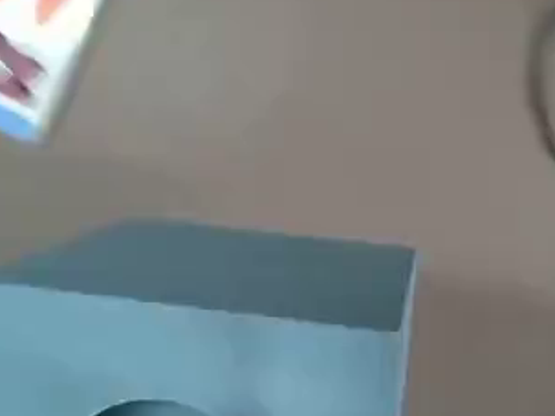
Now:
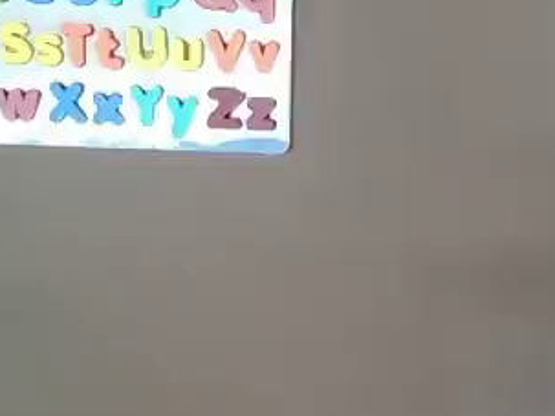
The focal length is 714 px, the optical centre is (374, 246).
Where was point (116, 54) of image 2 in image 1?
out of view
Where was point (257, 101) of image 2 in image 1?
[16, 58]
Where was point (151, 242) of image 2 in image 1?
out of view
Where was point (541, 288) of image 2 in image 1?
out of view
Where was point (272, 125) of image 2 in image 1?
[23, 96]
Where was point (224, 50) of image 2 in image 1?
out of view
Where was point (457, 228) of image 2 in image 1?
hidden
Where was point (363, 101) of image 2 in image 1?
[156, 116]
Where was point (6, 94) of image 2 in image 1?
out of view
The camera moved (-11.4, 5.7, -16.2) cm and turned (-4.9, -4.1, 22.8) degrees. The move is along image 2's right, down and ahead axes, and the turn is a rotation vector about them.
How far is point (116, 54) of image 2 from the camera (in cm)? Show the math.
In image 1: out of view, so can't triangulate
Estimated depth ≈ 56.8 cm
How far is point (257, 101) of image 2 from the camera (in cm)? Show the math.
In image 1: (16, 58)
Lens distortion: small
With the camera's turn undone = (16, 58) rotated by (4.9, 4.1, -22.8) degrees = (16, 143)
Parallax in x = 16 − 257 = -241 px
Pixels from centre = 16 − 374 = -358 px
Depth = (focal length × move right − pixels from centre × move ahead) / parallax = (714 × (-11.4) − (-358) × (-16.2)) / (-241) = (-8139.6 − 5799.6) / (-241) = -13939.2 / (-241) = 57.8 cm
